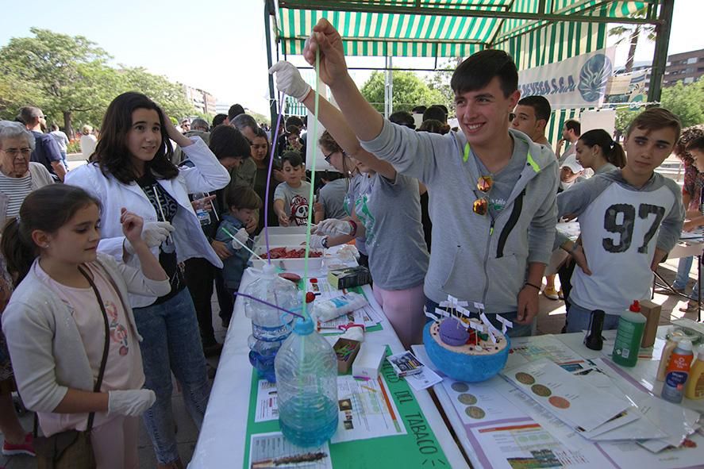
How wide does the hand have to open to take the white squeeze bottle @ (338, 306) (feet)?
Approx. 0.2 feet
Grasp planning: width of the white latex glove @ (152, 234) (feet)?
Approx. 0.3 feet
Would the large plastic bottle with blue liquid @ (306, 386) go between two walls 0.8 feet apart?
Yes
